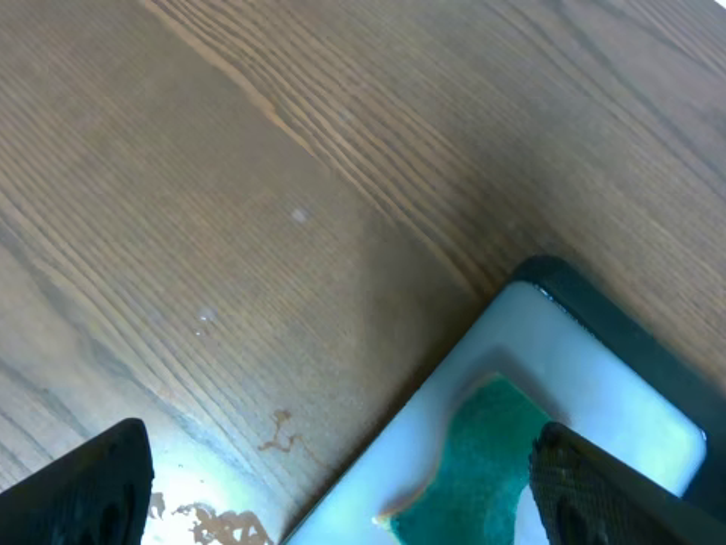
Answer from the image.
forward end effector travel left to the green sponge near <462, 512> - 11.7 centimetres
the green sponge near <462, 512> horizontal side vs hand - right
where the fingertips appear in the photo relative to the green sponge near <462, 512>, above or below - above
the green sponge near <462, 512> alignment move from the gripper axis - right by 6.8 centimetres, then down by 17.0 centimetres
